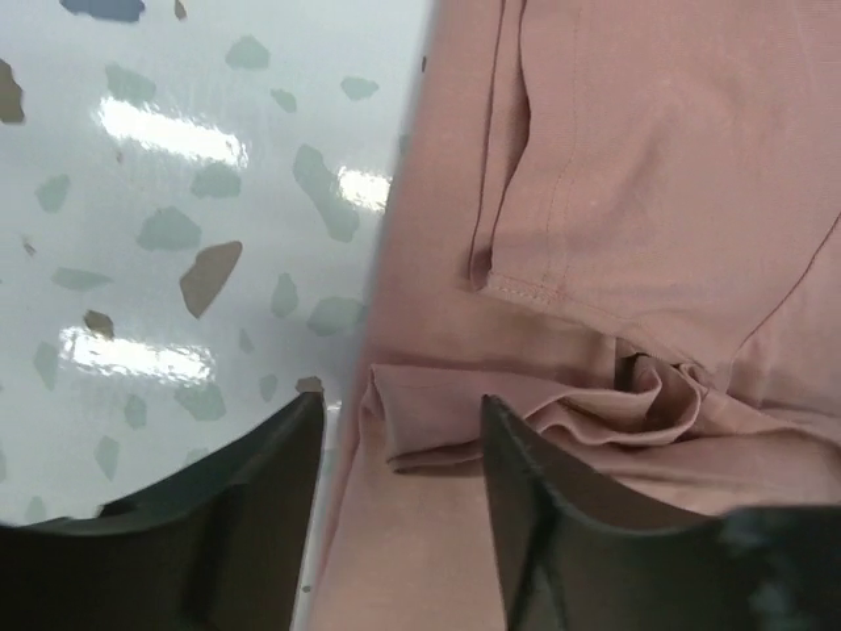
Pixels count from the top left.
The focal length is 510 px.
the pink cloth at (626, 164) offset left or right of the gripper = right 81 mm
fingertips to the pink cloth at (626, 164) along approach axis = 85 mm
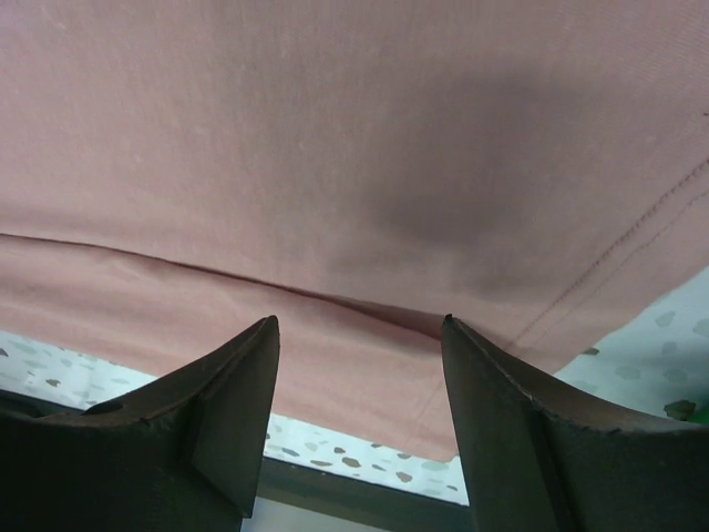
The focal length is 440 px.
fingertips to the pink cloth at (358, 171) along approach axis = 26 mm
